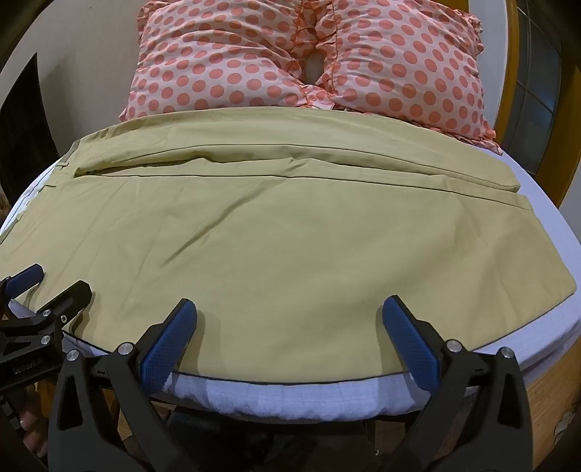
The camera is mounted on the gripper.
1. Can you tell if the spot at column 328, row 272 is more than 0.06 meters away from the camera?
yep
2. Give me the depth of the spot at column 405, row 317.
around 8.4 centimeters
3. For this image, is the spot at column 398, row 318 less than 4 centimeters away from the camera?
nope
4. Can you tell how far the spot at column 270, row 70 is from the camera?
around 36.0 centimeters
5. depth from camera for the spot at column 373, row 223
around 16.1 centimeters
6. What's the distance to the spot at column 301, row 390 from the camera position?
around 8.4 centimeters
